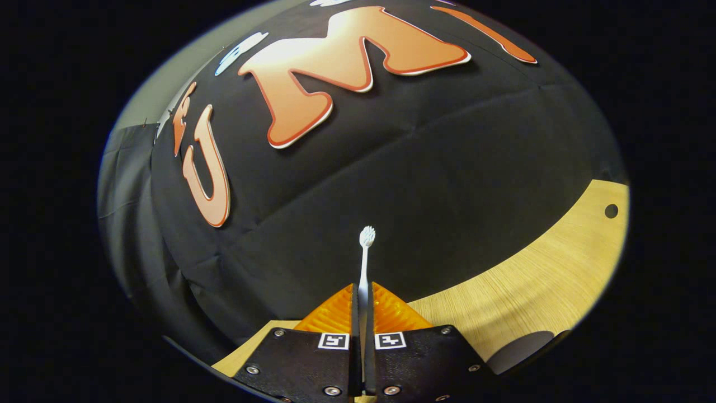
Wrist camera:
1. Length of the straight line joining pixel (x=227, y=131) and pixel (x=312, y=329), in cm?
Approx. 38.9 cm
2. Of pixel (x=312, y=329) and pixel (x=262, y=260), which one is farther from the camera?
Pixel (x=262, y=260)
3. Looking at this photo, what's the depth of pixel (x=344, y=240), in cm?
Approx. 27.1 cm
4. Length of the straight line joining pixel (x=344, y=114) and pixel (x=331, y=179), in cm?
Approx. 10.3 cm
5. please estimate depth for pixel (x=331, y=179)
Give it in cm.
Approx. 24.3 cm
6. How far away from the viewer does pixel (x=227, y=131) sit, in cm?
Approx. 25.5 cm
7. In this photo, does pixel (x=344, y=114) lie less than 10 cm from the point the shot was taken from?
No
